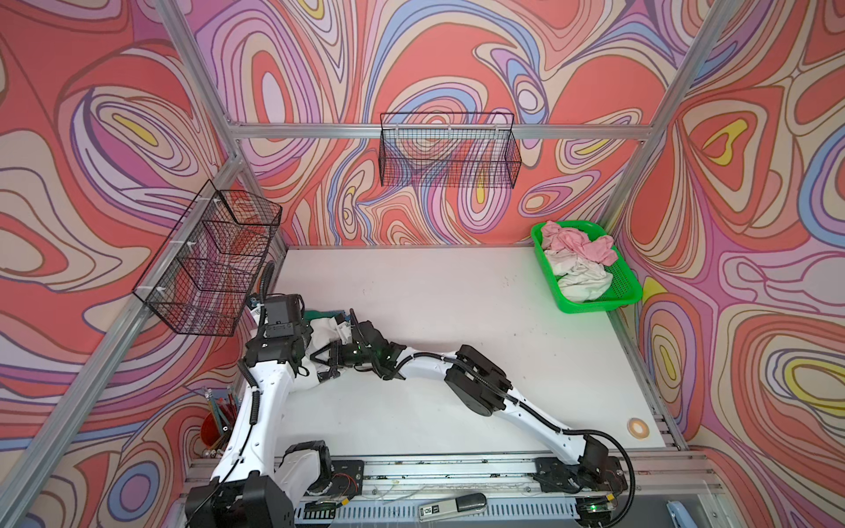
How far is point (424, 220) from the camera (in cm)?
120.4
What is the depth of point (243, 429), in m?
0.440
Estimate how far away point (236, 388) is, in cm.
93.2
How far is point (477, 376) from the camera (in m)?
0.686
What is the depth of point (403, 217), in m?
1.191
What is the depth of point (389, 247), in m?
1.285
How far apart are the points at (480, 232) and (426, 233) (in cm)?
20.8
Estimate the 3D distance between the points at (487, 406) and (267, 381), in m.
0.403
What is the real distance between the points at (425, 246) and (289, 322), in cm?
74.7
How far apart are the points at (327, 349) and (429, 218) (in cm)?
59.2
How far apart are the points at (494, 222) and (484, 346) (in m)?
0.485
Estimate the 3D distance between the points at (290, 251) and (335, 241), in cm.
17.7
